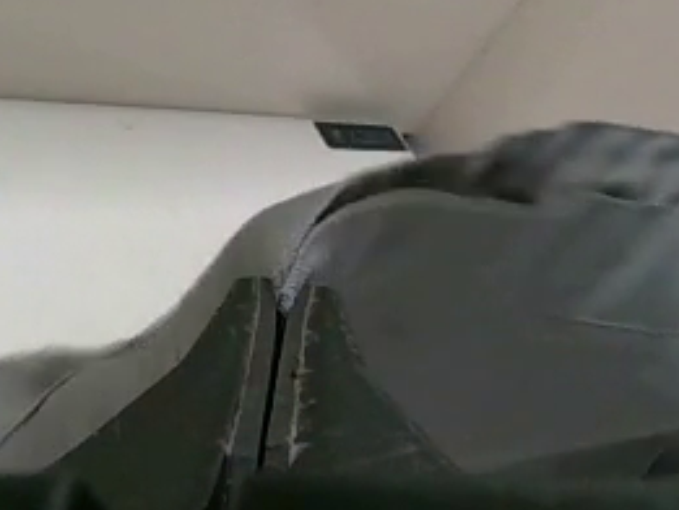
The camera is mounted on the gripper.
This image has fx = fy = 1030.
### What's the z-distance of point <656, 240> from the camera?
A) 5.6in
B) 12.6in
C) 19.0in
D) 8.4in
B

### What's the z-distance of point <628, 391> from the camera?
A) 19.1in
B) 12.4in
B

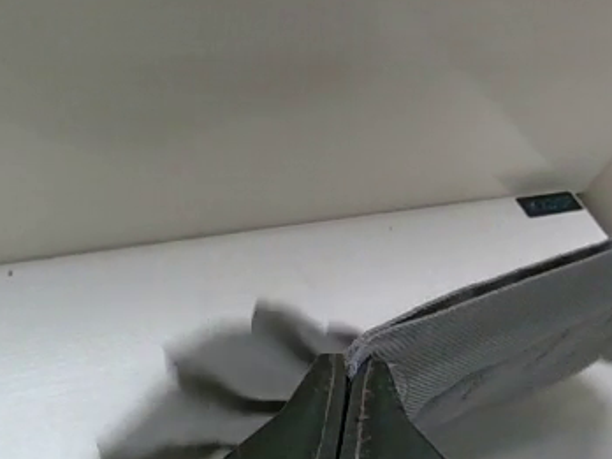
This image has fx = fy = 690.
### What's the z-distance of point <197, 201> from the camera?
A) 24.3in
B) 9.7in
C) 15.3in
A

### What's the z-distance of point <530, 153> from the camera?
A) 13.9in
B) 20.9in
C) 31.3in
C

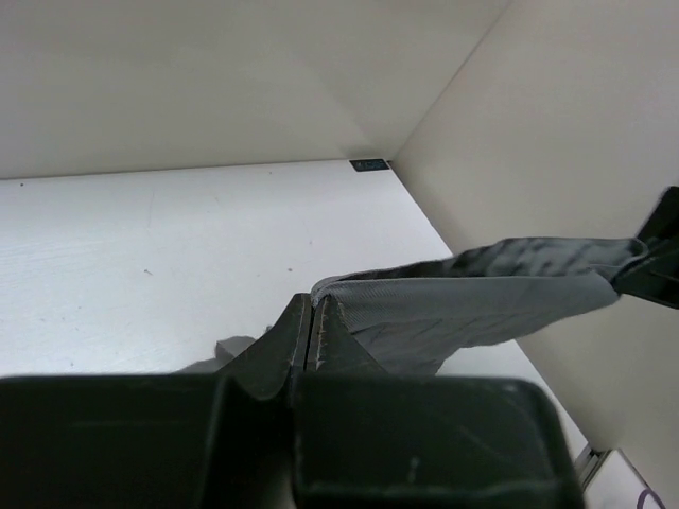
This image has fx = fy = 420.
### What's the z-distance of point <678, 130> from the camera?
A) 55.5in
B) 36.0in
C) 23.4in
C

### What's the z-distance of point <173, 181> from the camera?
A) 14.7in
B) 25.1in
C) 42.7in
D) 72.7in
B

